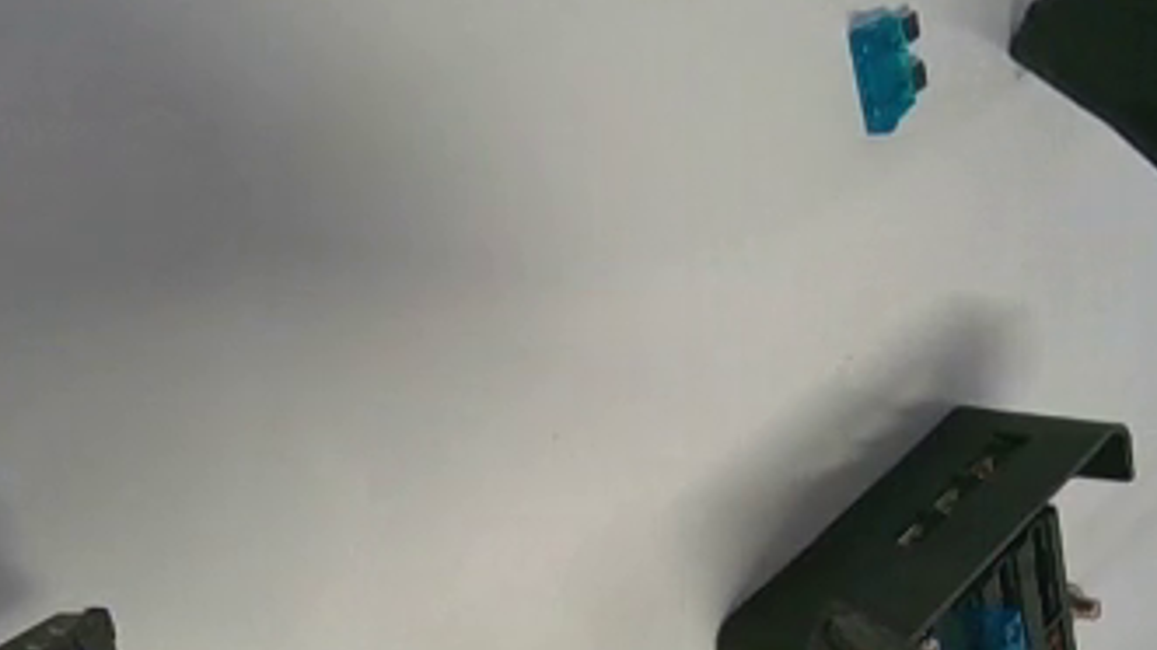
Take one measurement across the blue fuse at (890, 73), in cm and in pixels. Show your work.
True span ~ 2.0 cm
Edge pixels: (882, 13), (898, 124)
Span in the image = sqrt((898 - 882)**2 + (124 - 13)**2) = 112 px
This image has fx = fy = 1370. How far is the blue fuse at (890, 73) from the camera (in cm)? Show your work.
Distance from the camera = focal length * true span / span in the image = 1370 * 2.0 / 112 = 24.5 cm
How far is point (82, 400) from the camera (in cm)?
16.0
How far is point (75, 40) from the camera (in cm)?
15.2
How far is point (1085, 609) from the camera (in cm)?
28.2
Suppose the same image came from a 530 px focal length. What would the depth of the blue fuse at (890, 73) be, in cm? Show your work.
Distance from the camera = focal length * true span / span in the image = 530 * 2.0 / 112 = 9.5 cm
